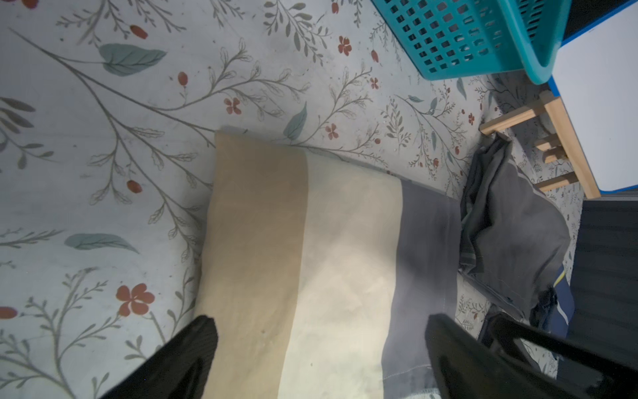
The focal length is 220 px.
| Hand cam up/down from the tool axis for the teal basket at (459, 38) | up |
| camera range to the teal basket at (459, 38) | 205 mm |
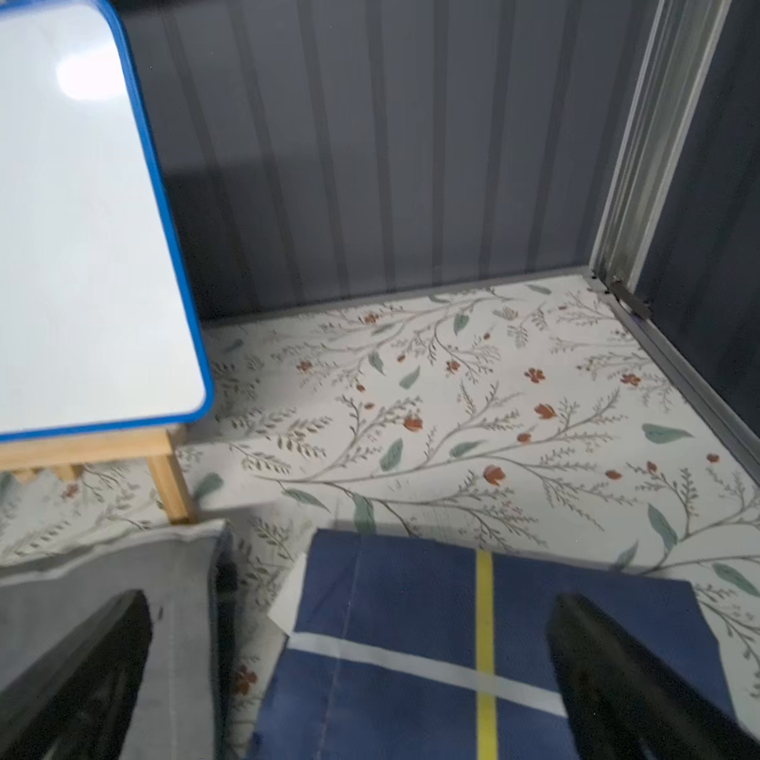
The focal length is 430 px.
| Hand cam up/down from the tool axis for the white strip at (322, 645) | down |
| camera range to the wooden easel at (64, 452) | 262 mm |
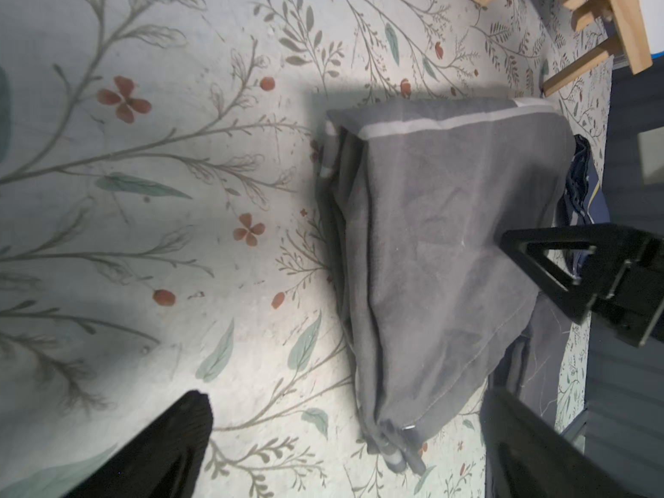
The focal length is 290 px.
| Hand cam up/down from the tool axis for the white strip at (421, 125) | up |
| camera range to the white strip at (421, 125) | 163 mm |
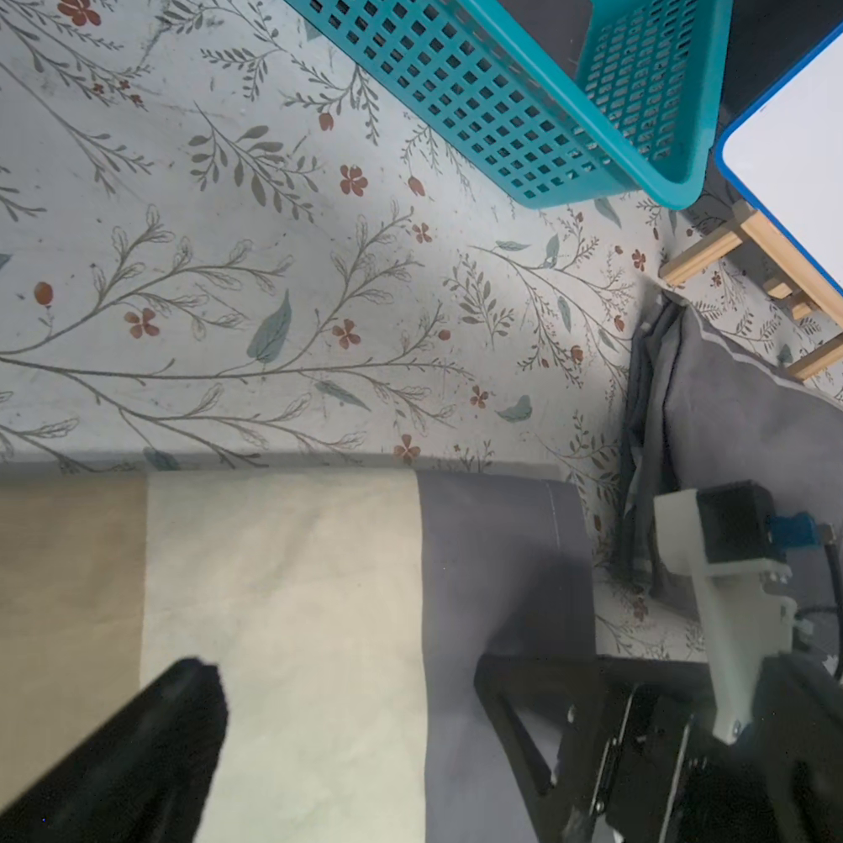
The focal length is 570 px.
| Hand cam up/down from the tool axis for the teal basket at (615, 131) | up |
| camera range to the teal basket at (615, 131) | 265 mm |
